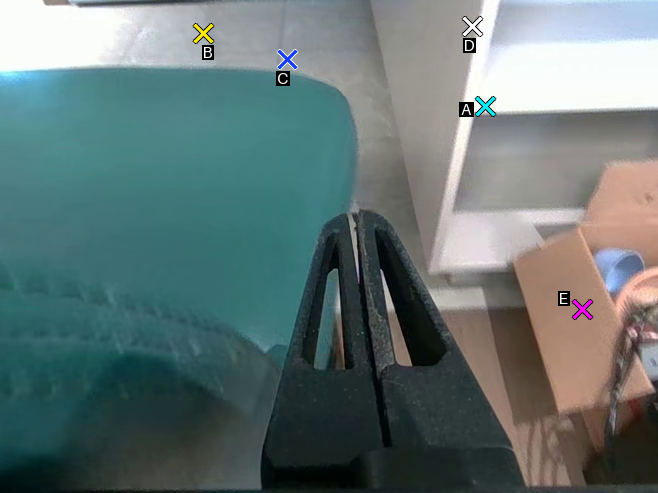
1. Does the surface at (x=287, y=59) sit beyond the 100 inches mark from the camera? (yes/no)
No.
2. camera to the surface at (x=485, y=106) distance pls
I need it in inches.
24.8 inches.
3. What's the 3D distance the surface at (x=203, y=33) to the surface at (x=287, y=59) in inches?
16.6 inches.
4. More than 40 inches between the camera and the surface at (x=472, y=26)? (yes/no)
No.
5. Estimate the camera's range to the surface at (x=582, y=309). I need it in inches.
28.1 inches.
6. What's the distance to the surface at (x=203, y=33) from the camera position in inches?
71.3 inches.
